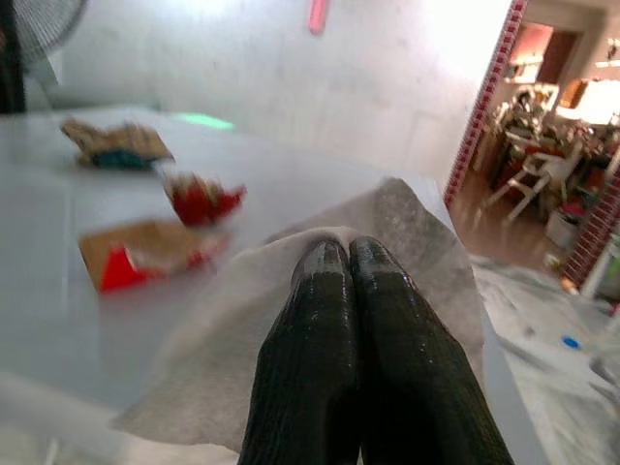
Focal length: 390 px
Of the thin white tissue @ (413, 238) and point (36, 274), the lower depth value goes to the thin white tissue @ (413, 238).
The camera sees point (273, 294) at a depth of 11 cm.
From where the picture was taken, point (55, 348) is about 23 cm away.
